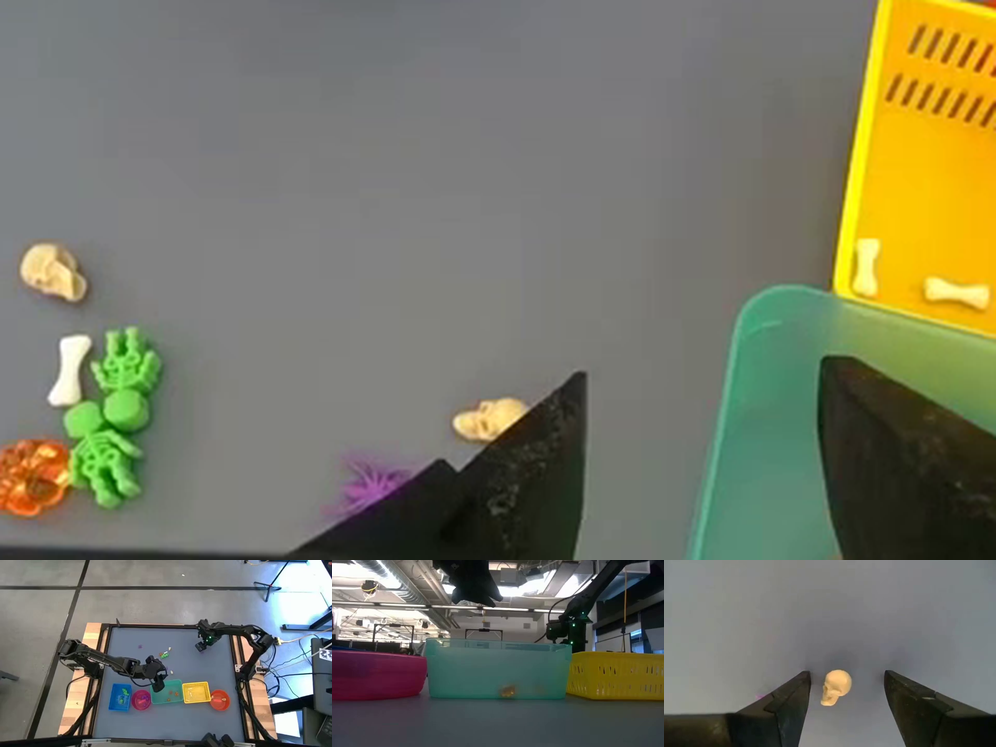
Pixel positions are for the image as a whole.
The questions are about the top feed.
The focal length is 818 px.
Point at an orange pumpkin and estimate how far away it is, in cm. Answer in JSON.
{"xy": [23, 475], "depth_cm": 24.8}
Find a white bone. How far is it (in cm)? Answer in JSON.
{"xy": [74, 373], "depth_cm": 26.9}
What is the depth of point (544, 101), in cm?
35.1
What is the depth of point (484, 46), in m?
0.36
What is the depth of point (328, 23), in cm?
36.5
